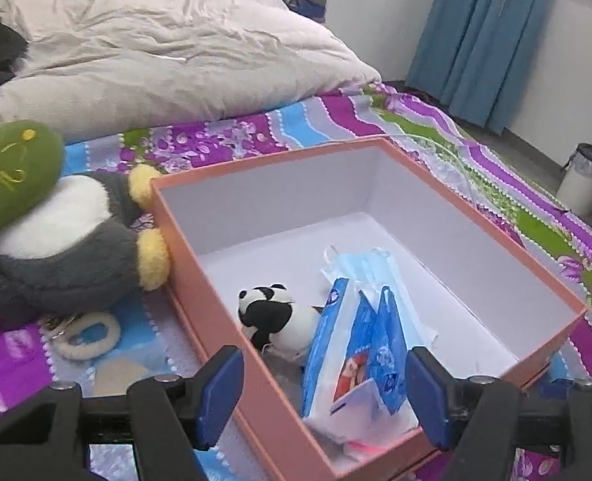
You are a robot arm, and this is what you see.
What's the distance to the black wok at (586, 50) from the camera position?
I'd need a view that shows the black wok, and this one doesn't.
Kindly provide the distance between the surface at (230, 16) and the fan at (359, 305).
There isn't a fan in this view.
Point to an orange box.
(548, 292)
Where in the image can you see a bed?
(451, 148)
